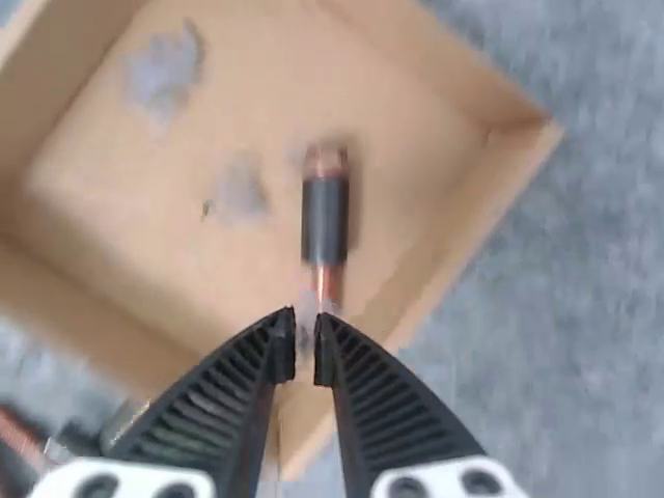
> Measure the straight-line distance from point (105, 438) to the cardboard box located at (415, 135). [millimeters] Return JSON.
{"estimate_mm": 176}
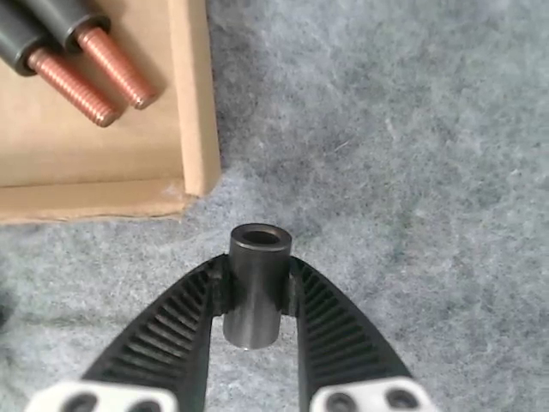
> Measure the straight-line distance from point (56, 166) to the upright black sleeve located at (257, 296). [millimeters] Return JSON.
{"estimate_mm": 95}
